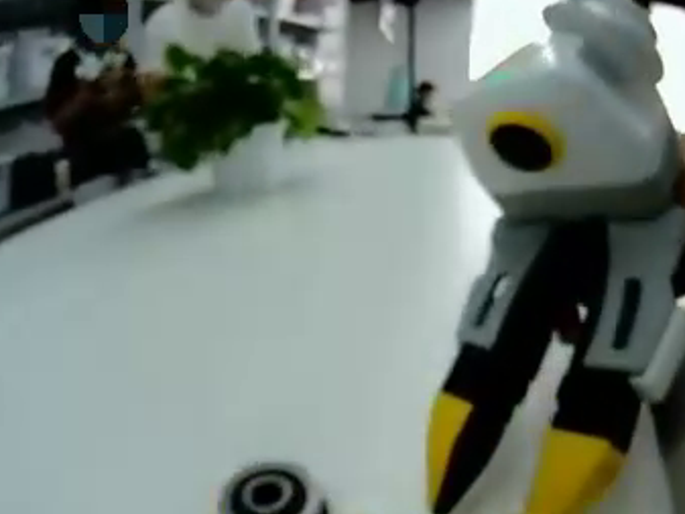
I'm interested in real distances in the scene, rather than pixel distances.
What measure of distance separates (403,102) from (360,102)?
3100 mm

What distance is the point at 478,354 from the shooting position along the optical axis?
0.519 ft

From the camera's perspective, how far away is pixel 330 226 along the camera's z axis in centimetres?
54.9

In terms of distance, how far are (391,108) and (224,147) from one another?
1.45 m

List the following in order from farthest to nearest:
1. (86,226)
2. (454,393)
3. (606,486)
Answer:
1. (86,226)
2. (454,393)
3. (606,486)

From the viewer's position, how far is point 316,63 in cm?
410.7

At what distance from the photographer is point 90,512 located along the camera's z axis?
0.515 feet

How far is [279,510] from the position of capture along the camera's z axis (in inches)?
5.40

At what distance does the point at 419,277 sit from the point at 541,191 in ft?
0.78

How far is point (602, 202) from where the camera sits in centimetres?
13.3

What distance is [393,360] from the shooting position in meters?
0.26

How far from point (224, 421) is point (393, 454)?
0.09m

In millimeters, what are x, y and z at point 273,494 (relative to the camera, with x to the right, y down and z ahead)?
(-31, 90, 150)

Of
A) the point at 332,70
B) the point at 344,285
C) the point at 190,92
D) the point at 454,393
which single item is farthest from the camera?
the point at 332,70

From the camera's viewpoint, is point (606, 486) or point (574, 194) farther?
point (574, 194)

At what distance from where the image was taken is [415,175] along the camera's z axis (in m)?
0.87

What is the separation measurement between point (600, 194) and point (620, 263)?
2.5cm

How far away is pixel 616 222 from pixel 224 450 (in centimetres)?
20.4

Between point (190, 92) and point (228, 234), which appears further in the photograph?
point (190, 92)

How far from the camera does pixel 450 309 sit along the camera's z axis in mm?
315

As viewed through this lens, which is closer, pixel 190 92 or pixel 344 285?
pixel 344 285

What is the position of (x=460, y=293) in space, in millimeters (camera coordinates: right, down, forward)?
(95, 29, 340)

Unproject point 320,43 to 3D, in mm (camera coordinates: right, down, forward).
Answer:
(-322, -2210, 4121)
